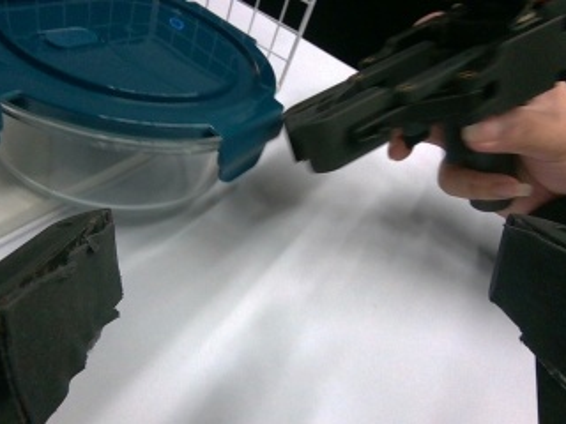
<question>Can you see whether point column 84, row 295 or point column 439, row 400 is farther from the camera? Use a full sentence.</question>
<answer>From the camera's viewpoint, the farther of point column 84, row 295 and point column 439, row 400 is point column 439, row 400.</answer>
<question>Can you see whether point column 340, row 320 or point column 476, row 57 is farther from the camera? Use a full sentence.</question>
<answer>From the camera's viewpoint, the farther of point column 340, row 320 and point column 476, row 57 is point column 340, row 320.</answer>
<question>Can you see whether point column 11, row 89 or point column 298, row 204 is farther from the camera? Use a full sentence.</question>
<answer>From the camera's viewpoint, the farther of point column 11, row 89 and point column 298, row 204 is point column 298, row 204.</answer>
<question>I need the actual distance from point column 84, row 295 to point column 11, row 89, not the on-screen one. Use a full sentence.</question>
<answer>The Euclidean distance from point column 84, row 295 to point column 11, row 89 measures 108 mm.</answer>
<question>Point column 352, row 106 — depth? Tell me briefly.</question>
<answer>Point column 352, row 106 is at a depth of 159 mm.</answer>
